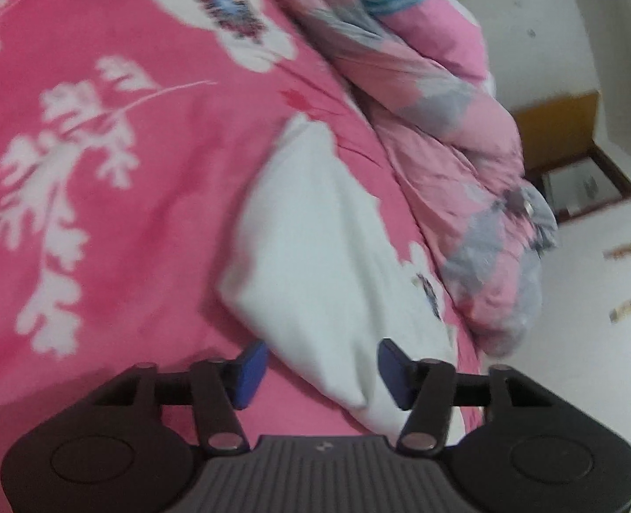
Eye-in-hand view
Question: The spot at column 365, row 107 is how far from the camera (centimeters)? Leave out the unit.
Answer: 63

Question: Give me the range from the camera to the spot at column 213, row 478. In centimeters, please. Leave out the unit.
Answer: 5

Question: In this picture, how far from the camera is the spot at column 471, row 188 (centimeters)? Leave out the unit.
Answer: 76

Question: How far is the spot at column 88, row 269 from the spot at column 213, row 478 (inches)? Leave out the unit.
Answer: 4

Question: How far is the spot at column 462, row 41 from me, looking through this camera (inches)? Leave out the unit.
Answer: 22

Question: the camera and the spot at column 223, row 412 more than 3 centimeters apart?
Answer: yes

